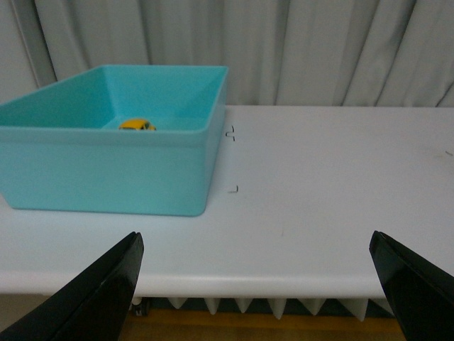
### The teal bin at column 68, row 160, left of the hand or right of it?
Left.

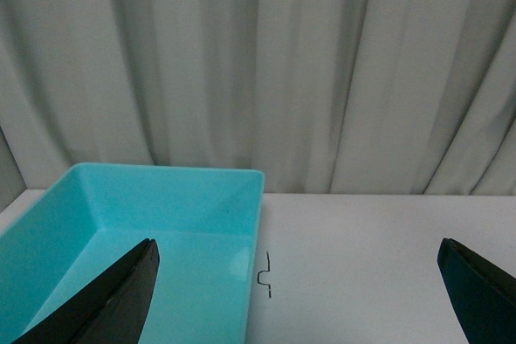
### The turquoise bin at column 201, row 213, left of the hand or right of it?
Left.

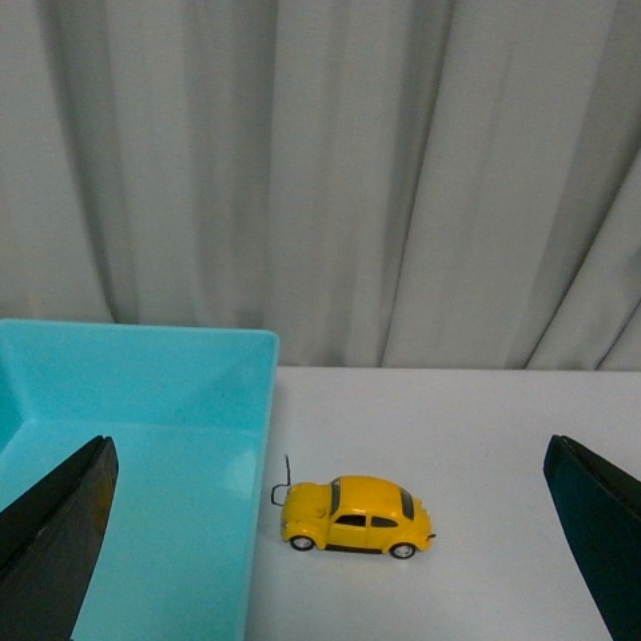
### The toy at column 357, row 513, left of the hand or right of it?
Right.

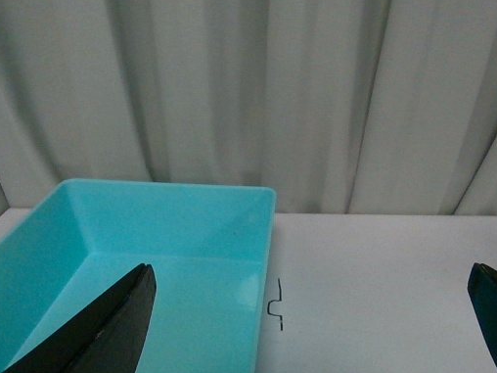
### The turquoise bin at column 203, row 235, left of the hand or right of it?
Left.

